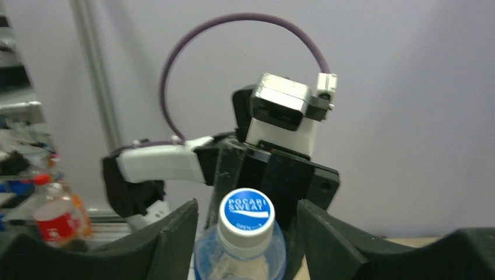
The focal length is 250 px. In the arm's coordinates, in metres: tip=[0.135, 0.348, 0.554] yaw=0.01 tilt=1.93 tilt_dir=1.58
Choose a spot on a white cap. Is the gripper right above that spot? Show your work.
White cap: pixel (246, 221)
Going straight down, the gripper lands at: (247, 205)
Gap right in the picture ≈ -0.001 m
Gap up in the picture ≈ -0.014 m
Picture right, in the arm's axes = (cos(yaw), sin(yaw)) = (cos(0.01), sin(0.01)) = (1.000, 0.010)
Picture up, in the arm's axes = (-sin(yaw), cos(yaw)) = (-0.010, 1.000)
Move = gap right × picture right + gap up × picture up = -0.001 × (1.000, 0.010) + (-0.014) × (-0.010, 1.000) = (-0.001, -0.014) m
Target = tip + move = (0.135, 0.348) + (-0.001, -0.014) = (0.134, 0.334) m
Length of the move = √((-0.001)² + (-0.014)²) = 0.014 m
Lined up (within 0.02 m)? 0.014 < 0.02, so yes
